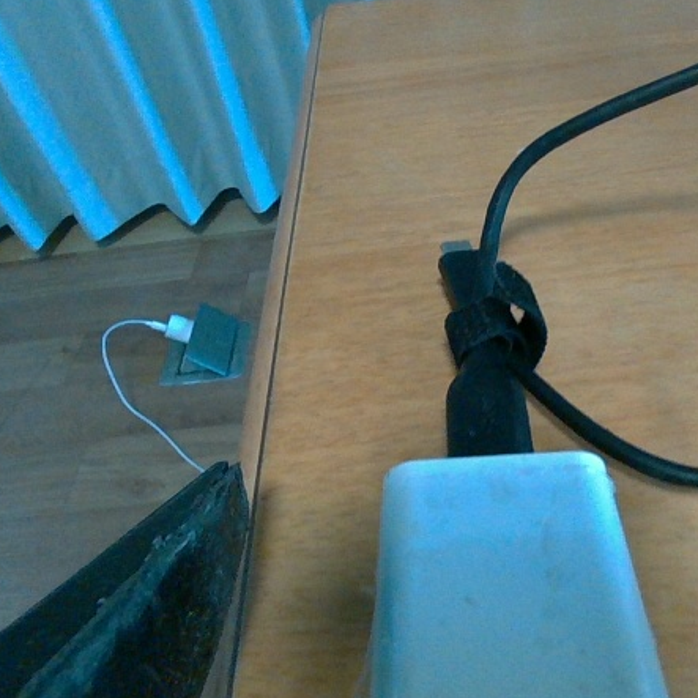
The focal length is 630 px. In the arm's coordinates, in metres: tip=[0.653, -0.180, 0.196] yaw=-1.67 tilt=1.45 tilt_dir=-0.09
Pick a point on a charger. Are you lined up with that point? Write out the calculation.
Charger: pixel (511, 597)
Going straight down, the gripper lands at: (484, 493)
Offset right in the image: about 0.003 m
Offset up in the image: about -0.020 m
Image right, in the arm's axes = (cos(yaw), sin(yaw)) = (cos(-1.67), sin(-1.67)) = (-0.099, -0.995)
Image up, in the arm's axes = (-sin(yaw), cos(yaw)) = (0.995, -0.099)
Move = offset right * image right + offset up * image up = 0.003 * (-0.099, -0.995) + (-0.020) * (0.995, -0.099) = (-0.020, -0.001) m
New position = tip + move = (0.653, -0.180) + (-0.020, -0.001) = (0.633, -0.181) m
Distance to move = sqrt((-0.020)^2 + (-0.001)^2) = 0.02002 m
Lined up (within 0.02 m)? 0.02002 >= 0.02, so no
